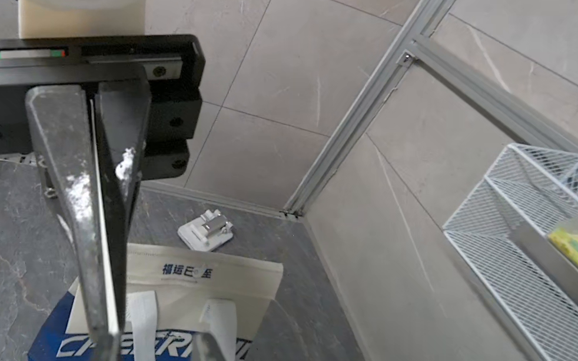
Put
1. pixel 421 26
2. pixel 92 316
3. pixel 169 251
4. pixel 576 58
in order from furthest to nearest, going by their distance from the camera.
pixel 421 26, pixel 576 58, pixel 169 251, pixel 92 316

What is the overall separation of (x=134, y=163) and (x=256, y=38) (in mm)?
661

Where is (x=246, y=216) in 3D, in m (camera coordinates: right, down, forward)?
(-0.097, 0.072, 0.886)

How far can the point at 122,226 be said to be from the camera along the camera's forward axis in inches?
4.65

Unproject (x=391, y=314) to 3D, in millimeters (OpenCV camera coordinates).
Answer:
(155, 207, 794)

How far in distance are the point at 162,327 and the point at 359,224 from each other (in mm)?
574

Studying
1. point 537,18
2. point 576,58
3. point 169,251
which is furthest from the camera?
point 537,18

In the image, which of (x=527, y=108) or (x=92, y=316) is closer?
(x=92, y=316)

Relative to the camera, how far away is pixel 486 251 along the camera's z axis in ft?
1.96

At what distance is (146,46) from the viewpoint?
14.6 cm

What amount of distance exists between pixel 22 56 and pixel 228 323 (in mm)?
327

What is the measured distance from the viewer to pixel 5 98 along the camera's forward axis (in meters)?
0.12

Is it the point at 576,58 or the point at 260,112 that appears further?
the point at 260,112

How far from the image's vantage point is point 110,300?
4.31 inches

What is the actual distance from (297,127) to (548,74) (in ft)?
1.33

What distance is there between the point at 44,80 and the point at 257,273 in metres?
0.31

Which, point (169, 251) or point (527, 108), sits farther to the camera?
point (527, 108)

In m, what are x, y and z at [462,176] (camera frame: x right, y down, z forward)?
(0.249, -0.012, 0.729)

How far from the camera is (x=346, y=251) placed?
90.7 centimetres

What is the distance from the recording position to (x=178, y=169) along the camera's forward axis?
0.606ft

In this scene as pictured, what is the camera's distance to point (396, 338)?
779mm

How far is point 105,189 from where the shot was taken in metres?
0.12

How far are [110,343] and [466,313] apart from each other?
2.236 ft
